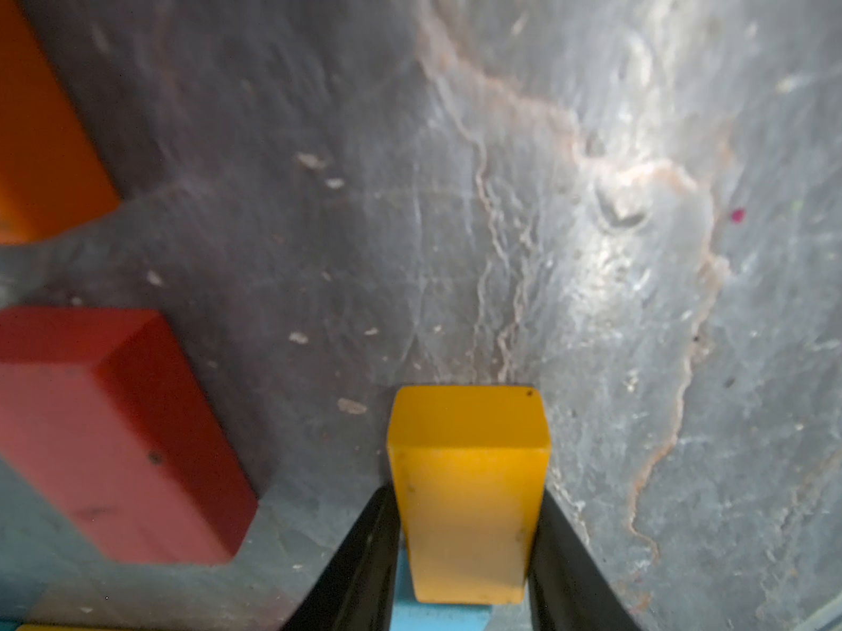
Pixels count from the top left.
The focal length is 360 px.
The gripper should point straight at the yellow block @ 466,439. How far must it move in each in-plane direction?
Right by 1 mm, then up by 39 mm.

